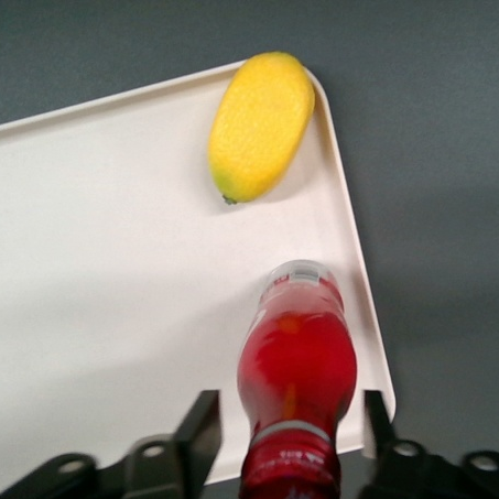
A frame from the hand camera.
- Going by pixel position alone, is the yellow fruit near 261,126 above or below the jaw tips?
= Above
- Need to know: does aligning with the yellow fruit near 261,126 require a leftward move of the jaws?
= Yes
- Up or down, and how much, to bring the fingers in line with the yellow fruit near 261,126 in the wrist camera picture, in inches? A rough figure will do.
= up by 5
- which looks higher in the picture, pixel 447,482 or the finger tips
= The finger tips
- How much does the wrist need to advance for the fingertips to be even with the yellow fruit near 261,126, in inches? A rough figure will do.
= 3
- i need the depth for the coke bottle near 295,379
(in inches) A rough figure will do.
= 6
